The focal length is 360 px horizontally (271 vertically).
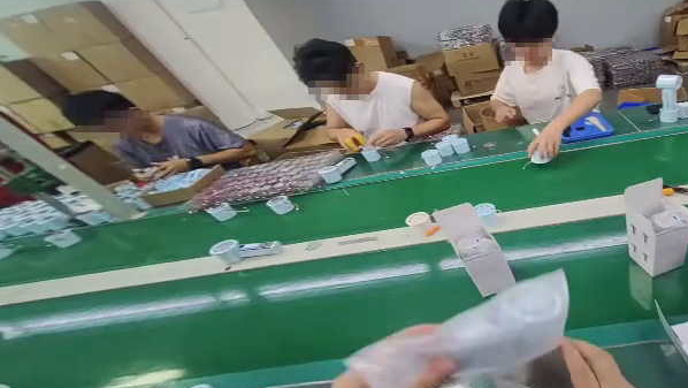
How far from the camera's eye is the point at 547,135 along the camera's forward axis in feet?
2.976

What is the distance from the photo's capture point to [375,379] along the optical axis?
28.4 cm

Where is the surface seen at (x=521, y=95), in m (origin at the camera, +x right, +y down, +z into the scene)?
(0.678, -0.531, 1.338)

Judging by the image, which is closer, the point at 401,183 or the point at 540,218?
the point at 540,218

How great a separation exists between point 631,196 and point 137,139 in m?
2.439

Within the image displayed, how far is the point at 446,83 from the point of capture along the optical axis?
11.357ft

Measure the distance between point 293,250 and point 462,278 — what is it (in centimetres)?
51.5

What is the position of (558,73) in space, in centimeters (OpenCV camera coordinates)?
(73.4, -58.5, 112.9)

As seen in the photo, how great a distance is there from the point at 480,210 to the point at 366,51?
3410mm

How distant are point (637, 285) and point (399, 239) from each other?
570mm

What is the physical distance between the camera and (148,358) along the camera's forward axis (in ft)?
3.792

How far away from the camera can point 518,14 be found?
1000 millimetres

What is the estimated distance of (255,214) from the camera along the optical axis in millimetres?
1637

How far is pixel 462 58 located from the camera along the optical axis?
3.216 metres

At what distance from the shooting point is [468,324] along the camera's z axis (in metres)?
0.305

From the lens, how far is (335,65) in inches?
50.95

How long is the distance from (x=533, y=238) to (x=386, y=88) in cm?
96.6

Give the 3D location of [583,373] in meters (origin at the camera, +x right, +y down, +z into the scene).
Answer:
(0.221, 0.238, 0.324)

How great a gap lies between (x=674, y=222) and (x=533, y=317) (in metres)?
0.382
